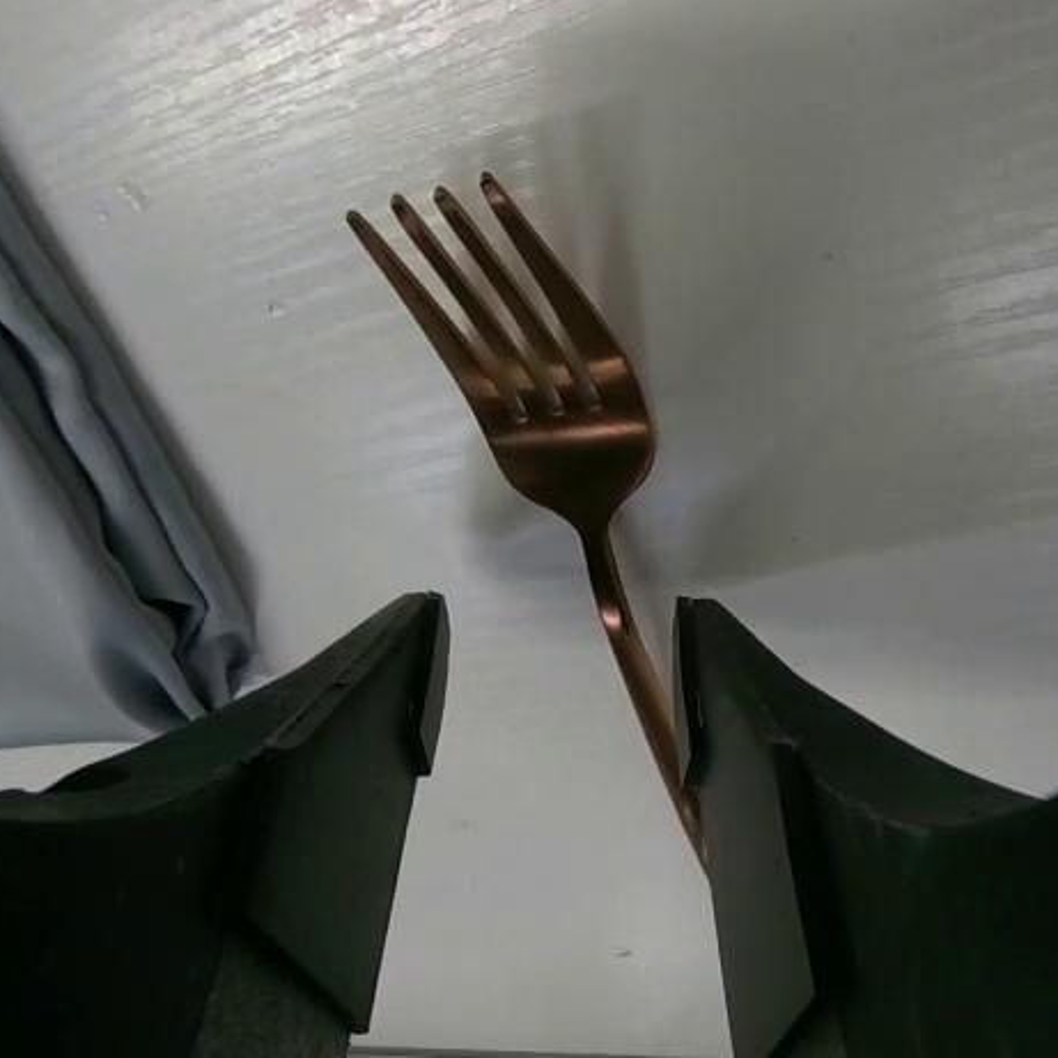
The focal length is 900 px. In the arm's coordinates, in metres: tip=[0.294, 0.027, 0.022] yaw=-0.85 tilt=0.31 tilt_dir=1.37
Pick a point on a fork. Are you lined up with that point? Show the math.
Fork: at (558, 405)
Going straight down, the gripper lands at: (571, 572)
Gap right in the image ≈ 0.000 m
Gap up in the image ≈ 0.036 m
Image right, in the arm's axes = (cos(yaw), sin(yaw)) = (cos(-0.85), sin(-0.85)) = (0.660, -0.751)
Image up, in the arm's axes = (-sin(yaw), cos(yaw)) = (0.751, 0.660)
Move = gap right × image right + gap up × image up = 0.000 × (0.660, -0.751) + 0.036 × (0.751, 0.660) = (0.027, 0.024) m
New position = tip + move = (0.294, 0.027) + (0.027, 0.024) = (0.321, 0.051) m
Length of the move = √(0.027² + 0.024²) = 0.036 m
Lined up (within 0.02 m)? 0.036 ≥ 0.02, so no
